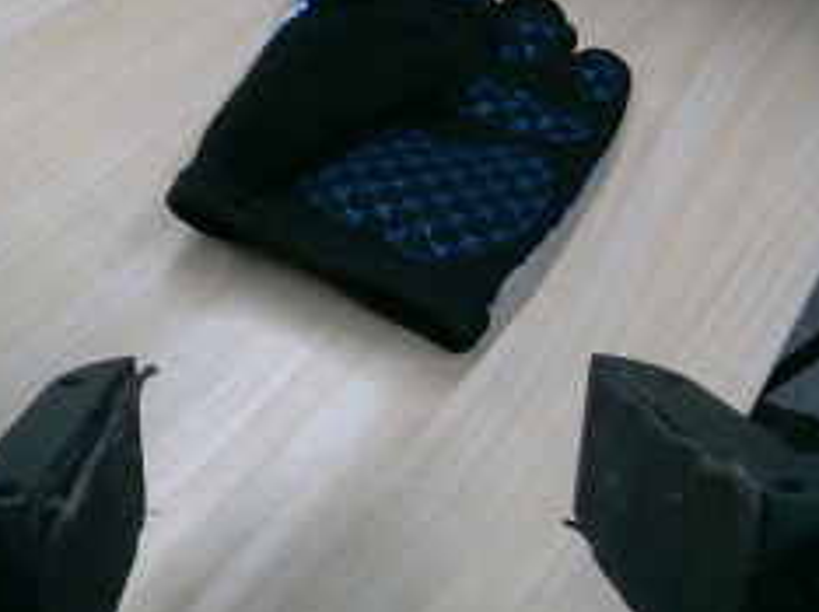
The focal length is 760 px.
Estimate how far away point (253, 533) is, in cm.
13.0
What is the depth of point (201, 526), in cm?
13.0
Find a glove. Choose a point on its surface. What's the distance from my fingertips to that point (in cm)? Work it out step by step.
Where the fingertips would meet: pixel (369, 404), depth ≈ 11.4 cm
Glove: pixel (411, 134), depth ≈ 17.2 cm
Ahead = object depth − fingertip depth = 17.2 − 11.4 = 5.8 cm
Right of the fingertips ≈ 1.5 cm
Down from the fingertips ≈ -5.7 cm
Total distance = √(ahead² + right² + down²) = √(5.8² + 1.5² + (-5.7)²) = 8.3 cm
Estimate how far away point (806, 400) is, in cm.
100.2
